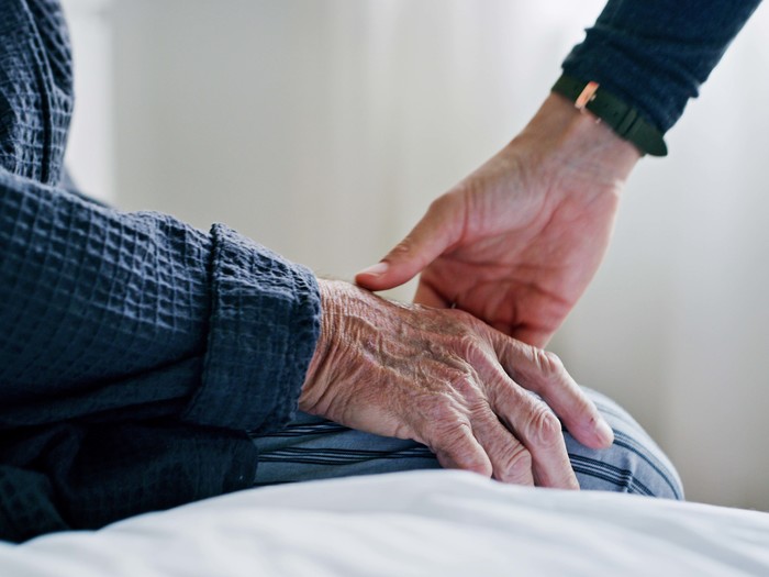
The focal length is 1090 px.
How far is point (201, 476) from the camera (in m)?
0.388
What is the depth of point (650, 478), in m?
0.462
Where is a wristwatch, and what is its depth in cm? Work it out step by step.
Location: (613, 113)
Edge pixels: (558, 78), (667, 151)
Size in the image = sqrt((667 - 558)**2 + (151 - 78)**2) = 131 px
Physical size ~ 6.5 cm
Distance = focal length * physical size / size in the image = 1090 * 6.5 / 131 = 54.1 cm
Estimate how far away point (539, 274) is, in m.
0.571
